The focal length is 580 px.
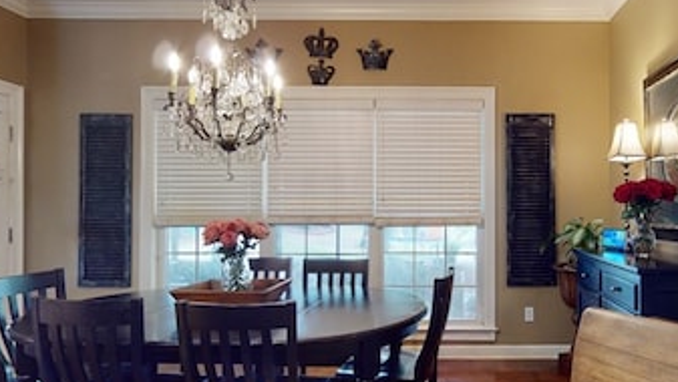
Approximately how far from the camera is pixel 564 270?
12.8 ft

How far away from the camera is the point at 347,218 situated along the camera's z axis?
15.6 feet

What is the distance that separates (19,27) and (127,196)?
1.52 metres

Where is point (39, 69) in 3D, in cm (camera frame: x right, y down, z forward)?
(-228, -91, 525)

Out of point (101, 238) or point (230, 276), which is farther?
point (101, 238)

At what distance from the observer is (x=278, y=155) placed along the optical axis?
488cm

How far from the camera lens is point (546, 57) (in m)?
4.57

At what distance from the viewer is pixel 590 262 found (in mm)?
3112

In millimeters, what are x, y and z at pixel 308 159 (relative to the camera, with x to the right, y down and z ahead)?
(-208, -235, 4848)

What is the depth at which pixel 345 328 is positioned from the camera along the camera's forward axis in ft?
7.55

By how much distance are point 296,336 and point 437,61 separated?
3215mm

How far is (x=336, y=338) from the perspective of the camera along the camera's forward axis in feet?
7.08

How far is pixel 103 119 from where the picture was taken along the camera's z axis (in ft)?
16.8

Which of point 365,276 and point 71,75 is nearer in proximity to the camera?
point 365,276

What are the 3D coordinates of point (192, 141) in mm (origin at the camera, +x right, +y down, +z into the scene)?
(-1075, -352, 4818)

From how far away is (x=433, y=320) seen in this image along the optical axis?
264cm

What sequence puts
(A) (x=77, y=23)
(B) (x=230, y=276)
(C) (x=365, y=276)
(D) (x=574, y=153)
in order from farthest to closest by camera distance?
(A) (x=77, y=23) → (D) (x=574, y=153) → (C) (x=365, y=276) → (B) (x=230, y=276)

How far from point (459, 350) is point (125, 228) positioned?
284cm

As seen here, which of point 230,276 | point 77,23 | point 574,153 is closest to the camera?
point 230,276

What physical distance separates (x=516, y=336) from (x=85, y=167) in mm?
3692

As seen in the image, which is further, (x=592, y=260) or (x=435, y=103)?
(x=435, y=103)

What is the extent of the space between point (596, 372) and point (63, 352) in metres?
1.91

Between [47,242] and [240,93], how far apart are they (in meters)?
2.76
